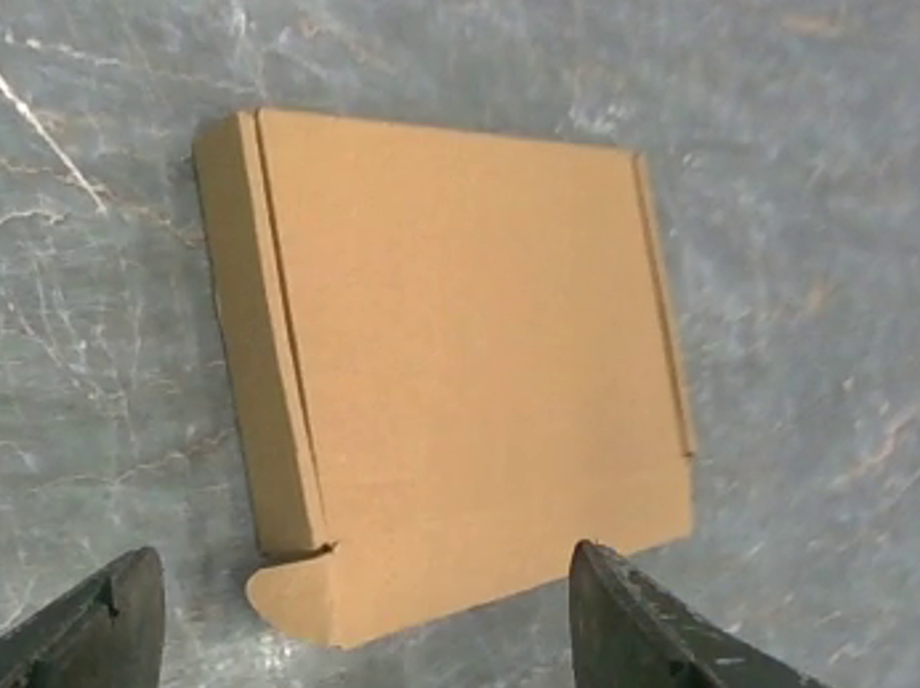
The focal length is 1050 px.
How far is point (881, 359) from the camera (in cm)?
64.0
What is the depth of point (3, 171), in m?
0.284
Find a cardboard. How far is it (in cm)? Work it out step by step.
Location: (448, 328)
Endpoints: (423, 127), (481, 602)
Size in the image = sqrt((481 - 423)^2 + (602 - 127)^2) = 479 px
Real size: about 15.9 cm
Depth = focal length * real size / size in the image = 1050 * 15.9 / 479 = 34.9 cm
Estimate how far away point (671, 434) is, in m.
0.424
